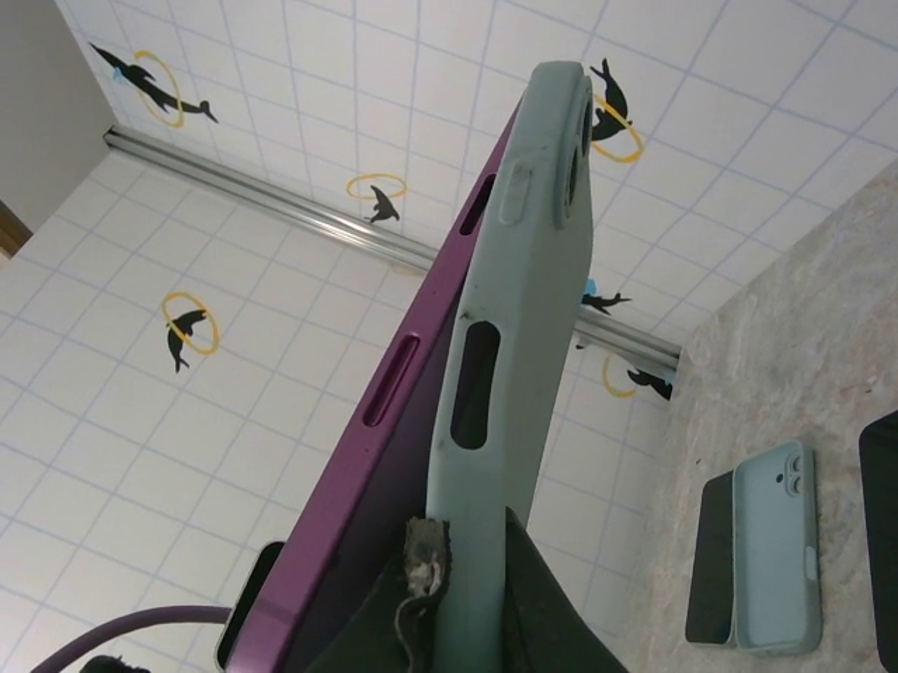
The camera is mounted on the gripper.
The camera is 260 millimetres above the table.
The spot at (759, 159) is 84 millimetres above the table.
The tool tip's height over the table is 251 millimetres.
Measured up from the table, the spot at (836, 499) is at 0 millimetres.
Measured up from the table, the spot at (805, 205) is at 17 millimetres.
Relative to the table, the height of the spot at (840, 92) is 69 millimetres.
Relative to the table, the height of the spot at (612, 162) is 208 millimetres.
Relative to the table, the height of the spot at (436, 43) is 419 millimetres.
